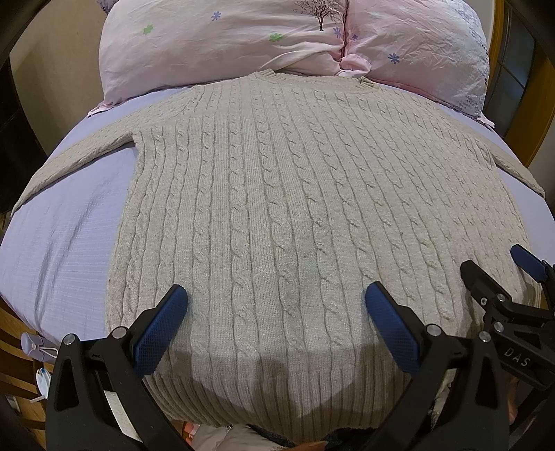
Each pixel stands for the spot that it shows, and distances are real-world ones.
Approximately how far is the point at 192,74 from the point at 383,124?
322 millimetres

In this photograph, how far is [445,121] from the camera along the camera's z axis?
0.775 ft

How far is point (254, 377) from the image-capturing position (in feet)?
0.274

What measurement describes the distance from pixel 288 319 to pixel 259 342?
1.9 cm

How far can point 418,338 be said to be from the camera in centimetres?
5.6

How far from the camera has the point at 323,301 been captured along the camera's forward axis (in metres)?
0.105

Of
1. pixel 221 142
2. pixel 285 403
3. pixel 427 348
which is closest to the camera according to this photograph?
pixel 427 348

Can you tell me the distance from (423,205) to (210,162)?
176 millimetres

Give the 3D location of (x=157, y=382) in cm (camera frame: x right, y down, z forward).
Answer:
(-6.2, 8.2, 7.6)

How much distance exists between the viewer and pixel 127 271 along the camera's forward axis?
109 millimetres

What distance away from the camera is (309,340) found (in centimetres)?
9.4

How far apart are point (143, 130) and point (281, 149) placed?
157mm

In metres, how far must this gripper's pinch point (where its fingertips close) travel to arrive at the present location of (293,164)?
0.089

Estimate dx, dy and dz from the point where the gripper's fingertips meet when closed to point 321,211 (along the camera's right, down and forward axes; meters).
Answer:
(0.029, -0.044, 0.006)

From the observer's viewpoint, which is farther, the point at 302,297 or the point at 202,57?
the point at 202,57

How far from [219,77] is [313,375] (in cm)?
42.0

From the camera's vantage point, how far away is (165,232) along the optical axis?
126mm

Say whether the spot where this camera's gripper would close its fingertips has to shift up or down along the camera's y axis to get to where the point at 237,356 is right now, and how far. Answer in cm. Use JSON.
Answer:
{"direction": "down", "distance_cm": 2.9}

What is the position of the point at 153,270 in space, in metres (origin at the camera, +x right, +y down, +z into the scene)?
(-0.074, 0.026, 0.111)

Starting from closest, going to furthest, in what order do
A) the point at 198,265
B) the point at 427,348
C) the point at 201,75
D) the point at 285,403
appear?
the point at 427,348
the point at 285,403
the point at 198,265
the point at 201,75

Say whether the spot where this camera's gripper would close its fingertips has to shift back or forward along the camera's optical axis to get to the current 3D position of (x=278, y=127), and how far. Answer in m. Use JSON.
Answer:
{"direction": "forward", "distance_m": 0.063}

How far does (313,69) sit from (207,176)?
0.309m

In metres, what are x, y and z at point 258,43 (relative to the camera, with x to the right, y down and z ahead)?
(-0.031, -0.305, 0.260)

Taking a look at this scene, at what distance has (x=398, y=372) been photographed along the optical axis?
81 millimetres

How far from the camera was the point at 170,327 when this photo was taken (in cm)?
8.1

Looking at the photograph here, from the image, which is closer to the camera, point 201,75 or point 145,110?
point 145,110

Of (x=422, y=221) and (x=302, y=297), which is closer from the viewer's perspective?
(x=302, y=297)
